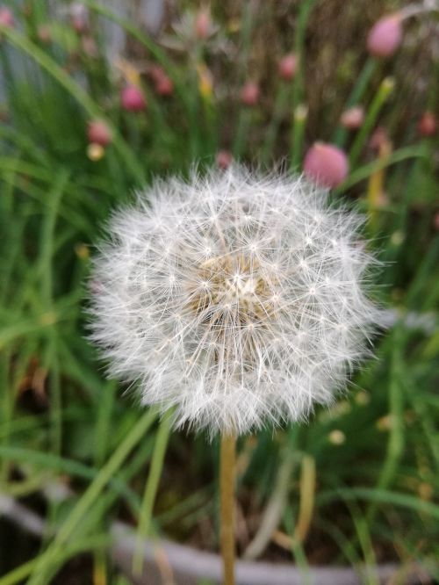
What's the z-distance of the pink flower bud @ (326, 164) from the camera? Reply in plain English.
The estimated depth of the pink flower bud @ (326, 164) from the camera is 0.18 m.
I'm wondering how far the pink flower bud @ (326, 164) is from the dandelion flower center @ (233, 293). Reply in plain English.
Taking depth into account, the dandelion flower center @ (233, 293) and the pink flower bud @ (326, 164) are 0.05 m apart.
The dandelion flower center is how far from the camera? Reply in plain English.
The depth at the dandelion flower center is 0.15 m.
